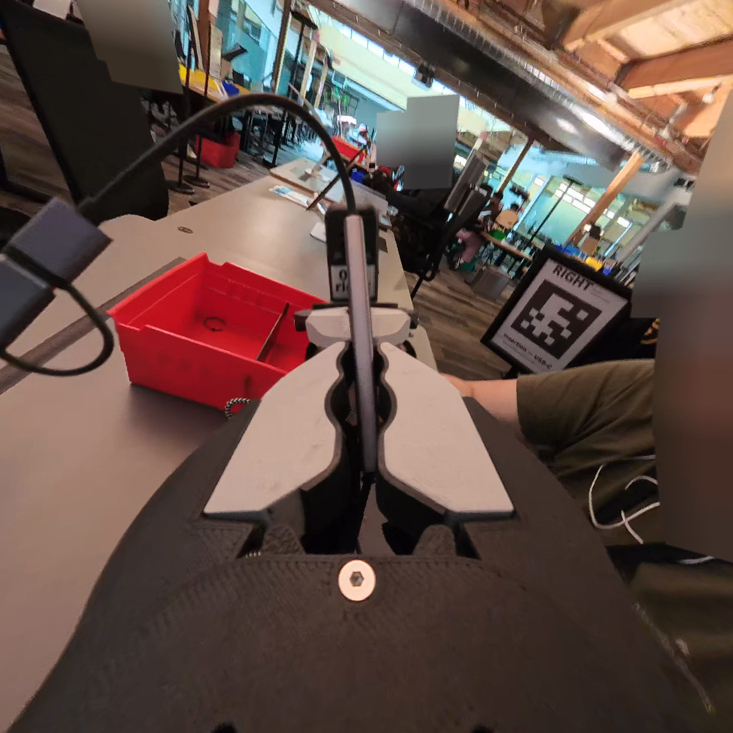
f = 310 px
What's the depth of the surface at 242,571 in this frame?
Approximately 2.0 inches
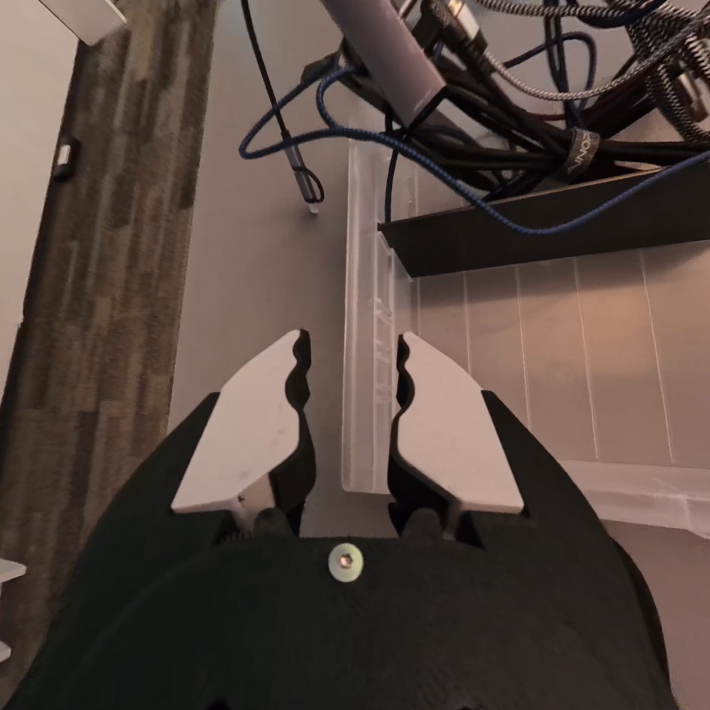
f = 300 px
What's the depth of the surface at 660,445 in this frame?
Approximately 6.7 inches
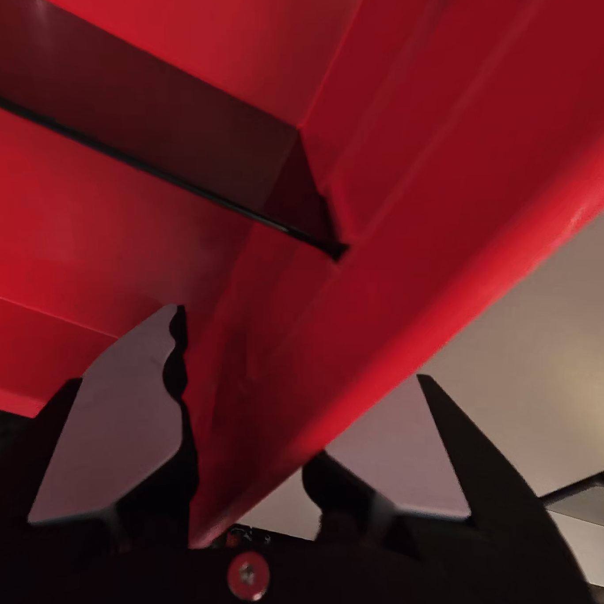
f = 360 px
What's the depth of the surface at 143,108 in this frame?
Approximately 3.1 inches
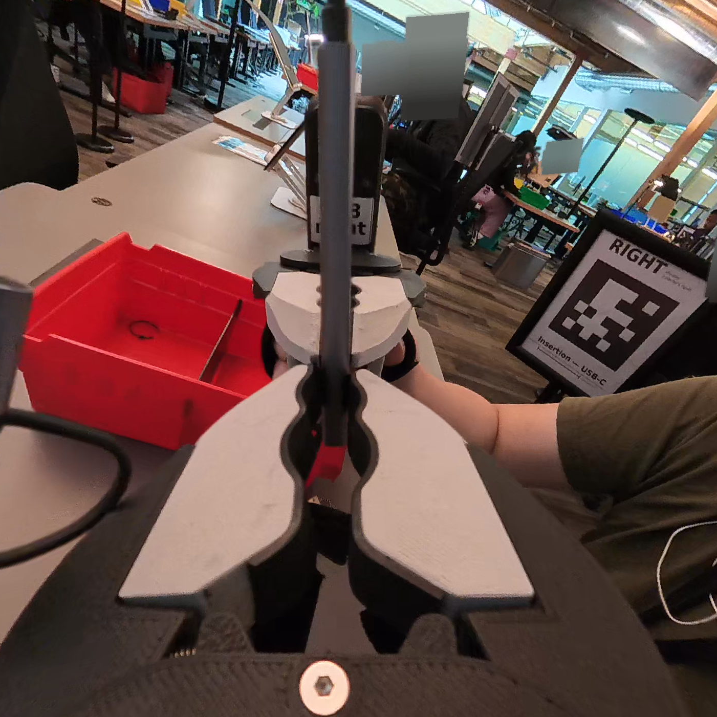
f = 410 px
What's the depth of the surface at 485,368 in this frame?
Approximately 102.3 inches
